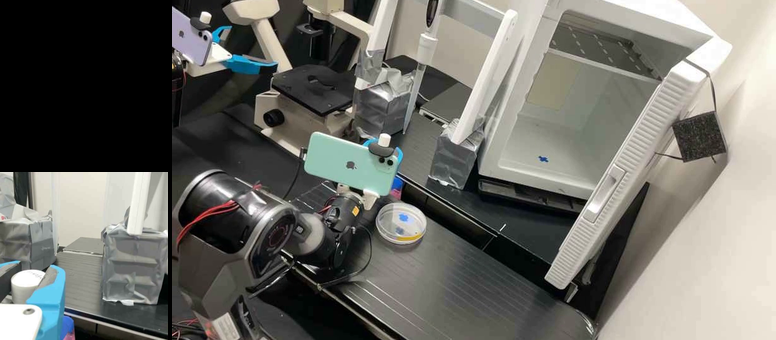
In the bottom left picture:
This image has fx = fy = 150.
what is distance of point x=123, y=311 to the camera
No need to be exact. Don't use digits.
twenty-three centimetres
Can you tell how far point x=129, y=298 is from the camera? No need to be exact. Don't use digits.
twenty-five centimetres
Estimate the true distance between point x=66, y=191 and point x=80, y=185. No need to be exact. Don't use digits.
eleven centimetres
